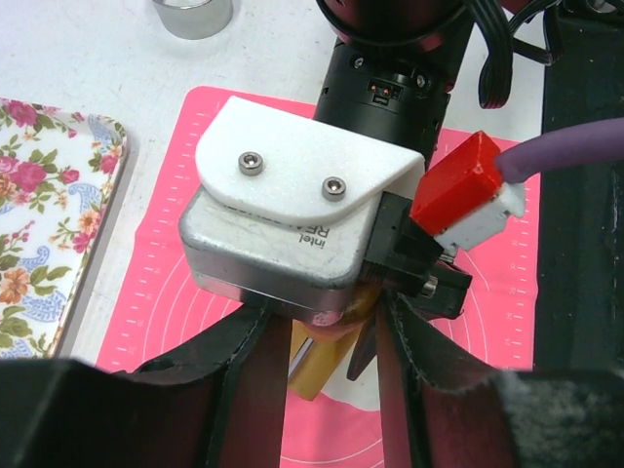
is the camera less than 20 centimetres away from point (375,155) Yes.
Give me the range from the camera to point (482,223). 10.3 centimetres.
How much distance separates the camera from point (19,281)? 31.6 centimetres.
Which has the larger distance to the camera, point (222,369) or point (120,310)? Point (120,310).
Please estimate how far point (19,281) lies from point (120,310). 7.4 centimetres.
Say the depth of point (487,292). 30.6 centimetres.
